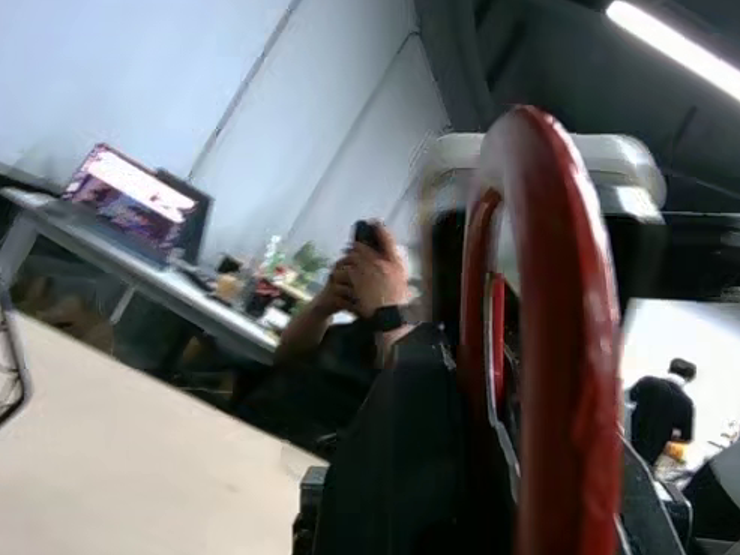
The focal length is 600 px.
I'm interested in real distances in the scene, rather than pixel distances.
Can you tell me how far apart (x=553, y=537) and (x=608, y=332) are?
0.061 feet

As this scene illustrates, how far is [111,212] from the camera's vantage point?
1.403 meters

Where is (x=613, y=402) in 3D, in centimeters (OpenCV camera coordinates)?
(2.2, 1.1, 5.1)

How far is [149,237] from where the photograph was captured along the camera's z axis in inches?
57.36

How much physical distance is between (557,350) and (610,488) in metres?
0.013

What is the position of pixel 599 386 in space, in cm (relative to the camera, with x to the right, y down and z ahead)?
(2.0, 1.0, 5.0)

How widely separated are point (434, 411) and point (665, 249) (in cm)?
5.9

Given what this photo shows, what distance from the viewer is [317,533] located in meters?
0.063

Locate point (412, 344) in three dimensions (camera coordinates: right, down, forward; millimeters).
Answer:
(6, 9, 80)

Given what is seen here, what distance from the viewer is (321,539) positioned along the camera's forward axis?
2.47 inches

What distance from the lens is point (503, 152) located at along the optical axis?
0.064 m

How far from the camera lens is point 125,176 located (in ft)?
4.681

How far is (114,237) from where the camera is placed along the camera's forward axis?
136.3 cm

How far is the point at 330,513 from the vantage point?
64mm

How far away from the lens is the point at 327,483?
66mm
